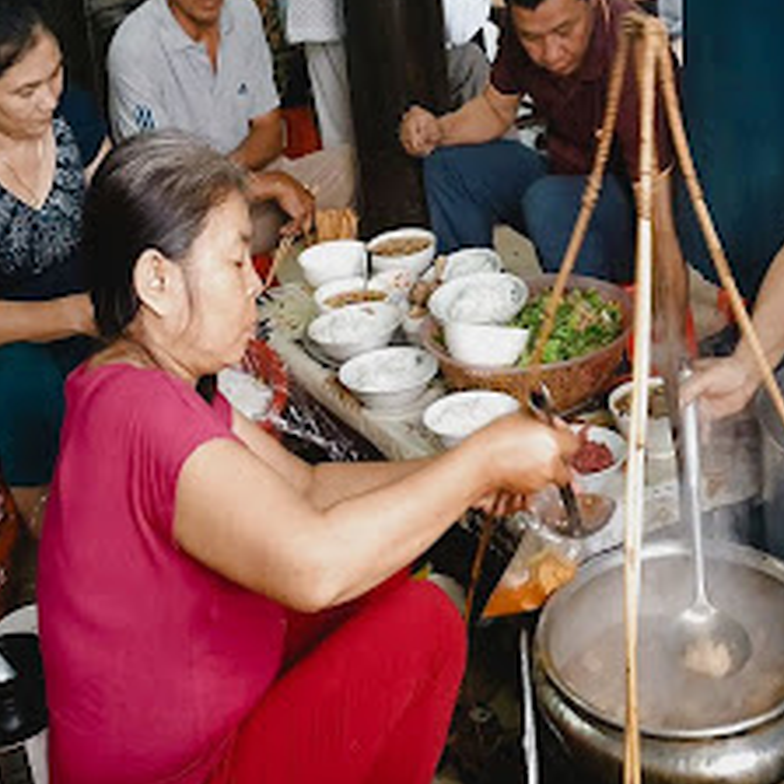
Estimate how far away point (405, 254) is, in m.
3.426
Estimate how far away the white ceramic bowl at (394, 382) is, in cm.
285.9
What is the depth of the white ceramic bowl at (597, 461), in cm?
242.4
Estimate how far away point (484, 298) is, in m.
3.059
